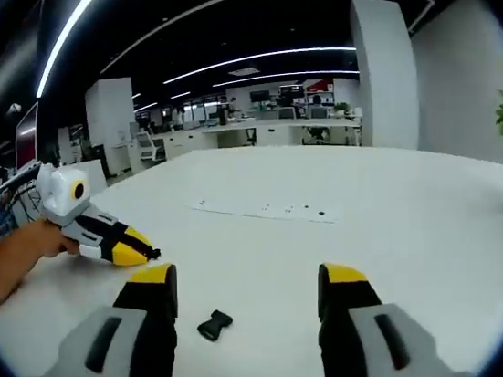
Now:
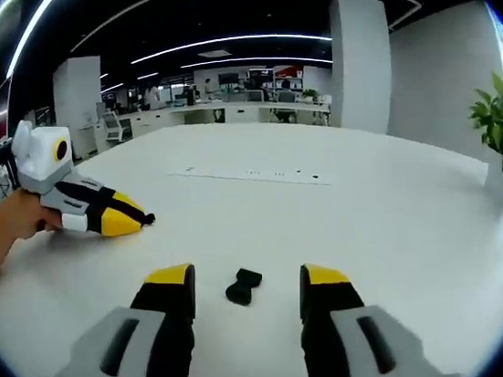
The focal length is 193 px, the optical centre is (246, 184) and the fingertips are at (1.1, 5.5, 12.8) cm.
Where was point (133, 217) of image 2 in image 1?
[141, 252]
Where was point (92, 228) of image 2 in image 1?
[105, 257]
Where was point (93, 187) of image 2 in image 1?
[108, 222]
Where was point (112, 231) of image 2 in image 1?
[122, 261]
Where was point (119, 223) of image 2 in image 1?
[128, 256]
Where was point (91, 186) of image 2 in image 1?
[107, 221]
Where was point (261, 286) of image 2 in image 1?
[232, 327]
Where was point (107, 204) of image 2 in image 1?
[119, 238]
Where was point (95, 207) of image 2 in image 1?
[108, 241]
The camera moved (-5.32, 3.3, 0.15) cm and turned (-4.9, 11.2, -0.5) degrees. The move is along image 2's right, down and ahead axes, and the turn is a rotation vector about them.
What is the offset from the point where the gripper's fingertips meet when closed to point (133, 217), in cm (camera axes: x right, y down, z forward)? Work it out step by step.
Match in image 1: (141, 252)
Lens distortion: too large to triangulate
Depth ≈ 20.4 cm
Right of the camera ≈ -13.7 cm
Down from the camera ≈ 4.0 cm
From the fingertips = (right, down, depth) - fingertips = (-13.7, 4.0, 20.4) - (1.1, 5.5, 12.8) = (-14.8, -1.5, 7.6) cm
Between the fingers? no
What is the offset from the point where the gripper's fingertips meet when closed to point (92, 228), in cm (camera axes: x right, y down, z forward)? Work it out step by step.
Match in image 1: (105, 257)
Lens distortion: too large to triangulate
Depth ≈ 16.8 cm
Right of the camera ≈ -18.0 cm
Down from the camera ≈ 5.2 cm
From the fingertips = (right, down, depth) - fingertips = (-18.0, 5.2, 16.8) - (1.1, 5.5, 12.8) = (-19.1, -0.3, 4.0) cm
Between the fingers? no
